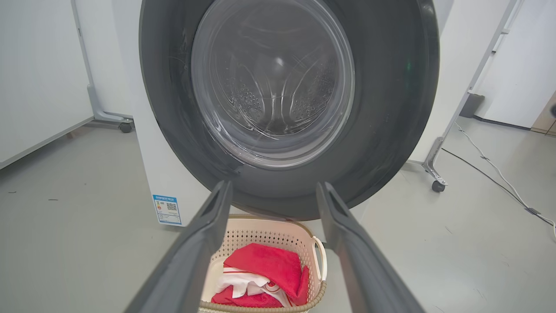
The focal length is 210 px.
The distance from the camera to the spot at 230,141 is 0.407 m.
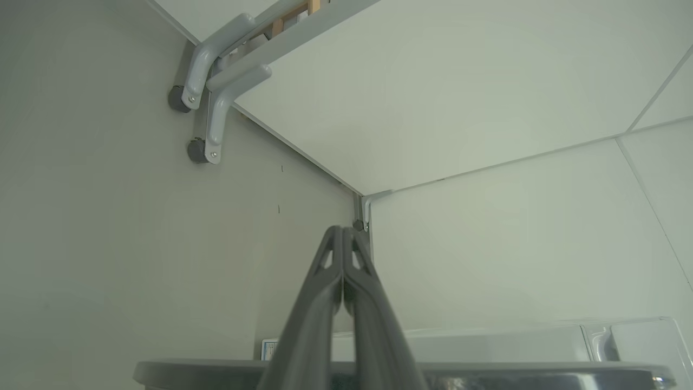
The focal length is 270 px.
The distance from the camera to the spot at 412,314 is 0.968 m.
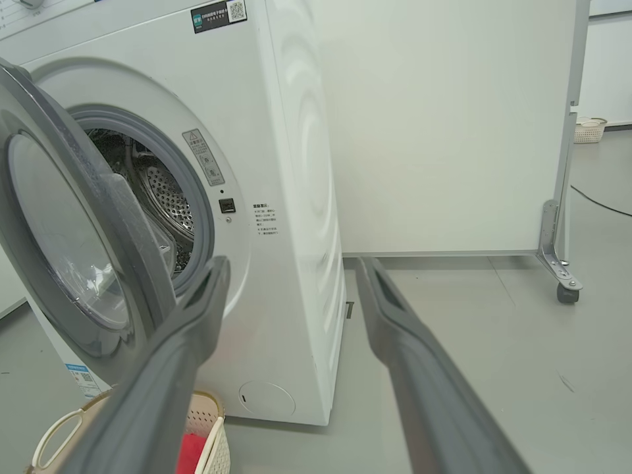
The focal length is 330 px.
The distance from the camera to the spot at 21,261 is 0.448 m.
